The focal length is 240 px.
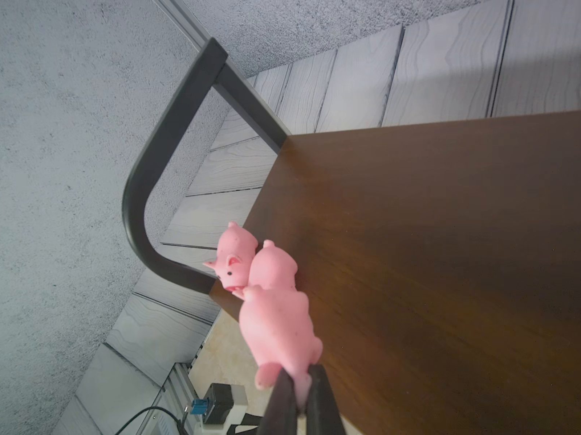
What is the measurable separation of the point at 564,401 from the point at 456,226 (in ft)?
0.226

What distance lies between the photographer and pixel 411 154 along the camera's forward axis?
15.1cm

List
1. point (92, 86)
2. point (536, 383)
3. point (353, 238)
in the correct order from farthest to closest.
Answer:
point (92, 86)
point (353, 238)
point (536, 383)

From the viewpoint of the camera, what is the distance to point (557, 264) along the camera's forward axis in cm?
9.0

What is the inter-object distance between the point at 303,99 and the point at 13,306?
691 mm

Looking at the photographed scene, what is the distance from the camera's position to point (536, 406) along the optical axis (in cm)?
7.8

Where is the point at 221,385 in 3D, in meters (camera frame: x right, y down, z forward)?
(-0.083, 0.192, 0.294)

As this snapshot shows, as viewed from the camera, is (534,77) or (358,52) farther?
(358,52)

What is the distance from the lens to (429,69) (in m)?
0.369

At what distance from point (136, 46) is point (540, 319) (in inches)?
26.81

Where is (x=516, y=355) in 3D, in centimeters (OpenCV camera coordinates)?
(8.6, 4.9, 8.6)

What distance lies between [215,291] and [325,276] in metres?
0.109

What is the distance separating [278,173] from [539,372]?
199 millimetres

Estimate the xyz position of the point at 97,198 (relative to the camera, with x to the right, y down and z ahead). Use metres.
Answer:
(-0.390, -0.035, 0.515)

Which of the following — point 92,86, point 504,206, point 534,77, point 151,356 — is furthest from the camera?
point 151,356

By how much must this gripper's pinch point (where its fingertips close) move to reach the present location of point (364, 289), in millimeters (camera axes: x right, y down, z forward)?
(32, -17, 41)

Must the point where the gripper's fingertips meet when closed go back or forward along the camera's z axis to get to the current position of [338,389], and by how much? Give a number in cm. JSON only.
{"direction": "forward", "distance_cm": 2.7}

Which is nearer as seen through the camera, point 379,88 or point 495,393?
point 495,393

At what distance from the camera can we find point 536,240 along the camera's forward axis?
97mm

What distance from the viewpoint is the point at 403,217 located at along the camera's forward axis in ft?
0.447

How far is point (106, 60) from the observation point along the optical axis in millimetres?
490

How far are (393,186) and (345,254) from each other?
4.9 centimetres

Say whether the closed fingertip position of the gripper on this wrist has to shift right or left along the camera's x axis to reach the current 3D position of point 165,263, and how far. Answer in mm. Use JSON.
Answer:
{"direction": "left", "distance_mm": 104}

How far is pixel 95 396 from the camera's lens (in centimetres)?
59.3

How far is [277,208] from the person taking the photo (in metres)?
0.206

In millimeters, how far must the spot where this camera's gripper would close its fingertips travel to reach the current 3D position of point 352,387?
39

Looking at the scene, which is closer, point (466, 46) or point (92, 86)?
point (466, 46)
